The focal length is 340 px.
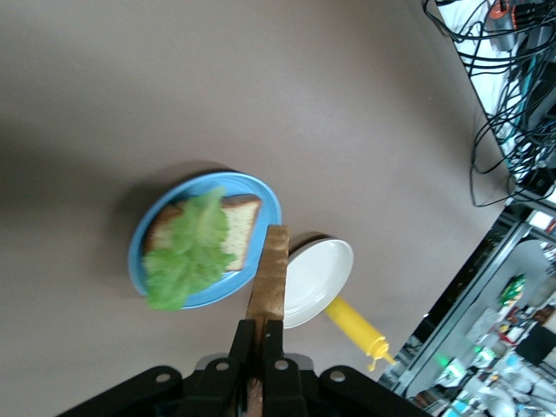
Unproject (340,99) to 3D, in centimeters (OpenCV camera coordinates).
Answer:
(8.4, -15.8, 46.9)

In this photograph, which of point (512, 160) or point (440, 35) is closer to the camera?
point (440, 35)

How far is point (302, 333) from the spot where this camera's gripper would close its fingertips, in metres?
0.62

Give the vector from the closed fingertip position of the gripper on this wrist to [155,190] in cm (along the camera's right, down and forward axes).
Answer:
(-12.8, -8.6, 20.9)

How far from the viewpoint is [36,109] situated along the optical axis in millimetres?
273

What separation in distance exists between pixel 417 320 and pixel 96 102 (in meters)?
1.30

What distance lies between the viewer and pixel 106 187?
0.34m

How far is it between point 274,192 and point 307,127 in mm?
101

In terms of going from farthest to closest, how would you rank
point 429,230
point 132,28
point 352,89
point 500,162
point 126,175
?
point 500,162
point 429,230
point 352,89
point 126,175
point 132,28

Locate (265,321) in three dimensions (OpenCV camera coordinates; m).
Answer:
(-0.007, 0.051, 0.157)

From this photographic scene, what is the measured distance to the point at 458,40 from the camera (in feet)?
1.74

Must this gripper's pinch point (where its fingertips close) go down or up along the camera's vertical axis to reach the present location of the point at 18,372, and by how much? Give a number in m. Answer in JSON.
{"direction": "down", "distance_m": 0.120}

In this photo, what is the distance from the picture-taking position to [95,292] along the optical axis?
390 millimetres

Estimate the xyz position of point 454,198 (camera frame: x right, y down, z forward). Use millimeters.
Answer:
(467, -37, 898)

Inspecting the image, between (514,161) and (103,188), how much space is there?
1.13m

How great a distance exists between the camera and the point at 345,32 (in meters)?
0.42

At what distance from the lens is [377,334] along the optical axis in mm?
679

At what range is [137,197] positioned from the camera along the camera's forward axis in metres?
0.36

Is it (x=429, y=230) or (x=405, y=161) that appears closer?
(x=405, y=161)

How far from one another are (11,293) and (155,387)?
325 millimetres

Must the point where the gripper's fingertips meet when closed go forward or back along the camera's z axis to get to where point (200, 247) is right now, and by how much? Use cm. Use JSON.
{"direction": "forward", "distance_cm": 23.5}

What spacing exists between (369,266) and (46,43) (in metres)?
0.71

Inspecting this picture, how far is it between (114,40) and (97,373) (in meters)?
0.42

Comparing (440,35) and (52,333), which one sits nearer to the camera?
(52,333)

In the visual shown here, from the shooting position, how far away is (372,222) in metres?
0.69

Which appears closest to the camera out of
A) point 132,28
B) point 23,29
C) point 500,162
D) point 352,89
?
point 23,29

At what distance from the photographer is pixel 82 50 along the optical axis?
27.2 cm
